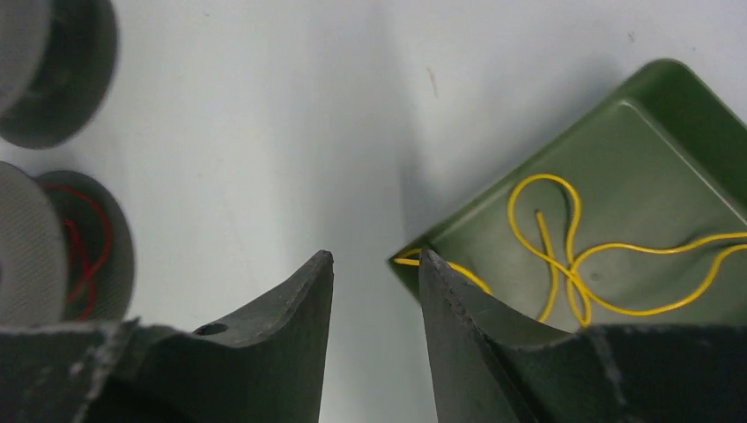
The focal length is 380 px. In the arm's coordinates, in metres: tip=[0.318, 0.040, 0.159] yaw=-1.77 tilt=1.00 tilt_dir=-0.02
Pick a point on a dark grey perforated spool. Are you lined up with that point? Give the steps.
Dark grey perforated spool: at (32, 240)
Where the gripper would land if lowered straight down: (428, 251)
Offset right in the picture ≈ -0.310 m
Offset up in the picture ≈ 0.009 m
Picture right, in the arm's axes = (cos(yaw), sin(yaw)) = (cos(-1.77), sin(-1.77)) = (-0.198, -0.980)
Picture up, in the arm's axes = (-sin(yaw), cos(yaw)) = (0.980, -0.198)
Move = offset right · picture right + offset up · picture up = -0.310 · (-0.198, -0.980) + 0.009 · (0.980, -0.198) = (0.070, 0.302) m
Goal = tip + move = (0.318, 0.040) + (0.070, 0.302) = (0.388, 0.342) m
Distance to move = √(0.070² + 0.302²) = 0.310 m
Lined up (within 0.02 m)? 0.310 ≥ 0.02, so no
